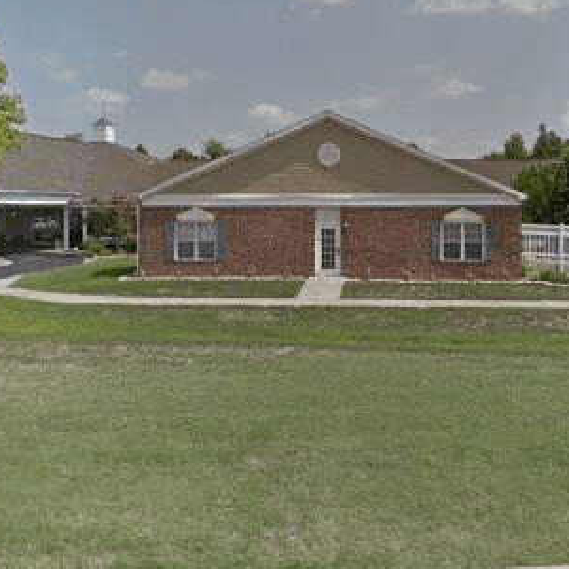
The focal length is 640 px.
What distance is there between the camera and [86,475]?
5.70 metres

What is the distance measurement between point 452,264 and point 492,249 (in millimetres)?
1349

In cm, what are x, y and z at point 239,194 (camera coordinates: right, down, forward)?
(-138, -302, 2128)

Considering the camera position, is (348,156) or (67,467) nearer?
(67,467)

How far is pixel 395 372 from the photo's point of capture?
29.0 ft

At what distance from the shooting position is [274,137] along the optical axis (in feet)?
68.0

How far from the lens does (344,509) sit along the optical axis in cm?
485

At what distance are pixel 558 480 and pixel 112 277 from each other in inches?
711

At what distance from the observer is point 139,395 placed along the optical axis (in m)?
8.04

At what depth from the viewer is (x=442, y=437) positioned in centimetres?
622

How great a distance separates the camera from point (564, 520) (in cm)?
450

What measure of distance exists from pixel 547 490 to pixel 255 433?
277 cm

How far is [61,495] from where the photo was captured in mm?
5319

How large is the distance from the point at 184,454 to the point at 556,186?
902 inches

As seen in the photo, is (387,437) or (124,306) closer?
(387,437)

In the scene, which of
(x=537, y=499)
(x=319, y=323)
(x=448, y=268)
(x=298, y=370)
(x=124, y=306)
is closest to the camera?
(x=537, y=499)

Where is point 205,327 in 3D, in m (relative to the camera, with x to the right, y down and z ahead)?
(-1.49, 0.79, 13.40)

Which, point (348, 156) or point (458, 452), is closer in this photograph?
point (458, 452)

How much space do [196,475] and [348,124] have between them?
1638cm

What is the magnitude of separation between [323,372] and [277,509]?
13.5ft

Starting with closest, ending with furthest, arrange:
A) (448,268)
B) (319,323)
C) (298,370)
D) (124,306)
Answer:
(298,370)
(319,323)
(124,306)
(448,268)

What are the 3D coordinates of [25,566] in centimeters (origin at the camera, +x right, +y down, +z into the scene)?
(-151, 165, 434)

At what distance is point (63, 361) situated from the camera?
10079mm
